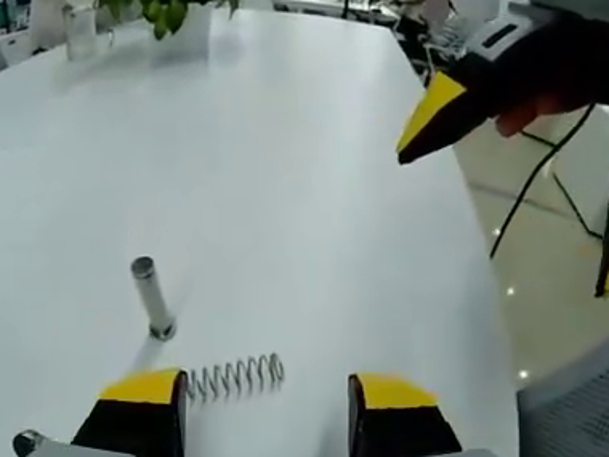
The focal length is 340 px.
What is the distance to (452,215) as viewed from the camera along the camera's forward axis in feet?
1.012

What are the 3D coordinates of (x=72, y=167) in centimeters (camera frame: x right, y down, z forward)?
(-24.3, -6.4, 29.4)

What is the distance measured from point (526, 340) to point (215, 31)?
1.711 metres

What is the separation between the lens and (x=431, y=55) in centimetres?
245.2

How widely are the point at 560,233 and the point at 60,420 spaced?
2.522 meters

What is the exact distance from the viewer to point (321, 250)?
0.823 ft

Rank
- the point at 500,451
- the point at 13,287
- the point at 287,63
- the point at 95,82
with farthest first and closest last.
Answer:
the point at 287,63 → the point at 95,82 → the point at 13,287 → the point at 500,451

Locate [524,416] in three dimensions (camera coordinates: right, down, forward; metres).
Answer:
(0.146, 0.121, 0.161)

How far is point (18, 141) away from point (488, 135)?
3.419 metres

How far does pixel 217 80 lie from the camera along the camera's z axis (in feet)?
1.723

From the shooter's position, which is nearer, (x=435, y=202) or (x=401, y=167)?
(x=435, y=202)

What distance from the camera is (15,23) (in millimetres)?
2197

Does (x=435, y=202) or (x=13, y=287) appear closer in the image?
(x=13, y=287)

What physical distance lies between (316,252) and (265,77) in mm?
423

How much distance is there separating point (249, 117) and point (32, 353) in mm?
358

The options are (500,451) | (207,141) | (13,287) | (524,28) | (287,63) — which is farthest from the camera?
(287,63)

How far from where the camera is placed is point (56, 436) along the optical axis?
0.117 meters

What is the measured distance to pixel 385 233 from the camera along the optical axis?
27.5cm

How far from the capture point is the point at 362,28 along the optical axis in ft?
4.480

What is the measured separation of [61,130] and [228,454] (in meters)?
0.433

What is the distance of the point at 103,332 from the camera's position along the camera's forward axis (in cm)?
17.2

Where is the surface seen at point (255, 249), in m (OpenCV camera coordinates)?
(-0.035, 0.015, 0.243)

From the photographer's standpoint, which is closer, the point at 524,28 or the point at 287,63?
the point at 524,28
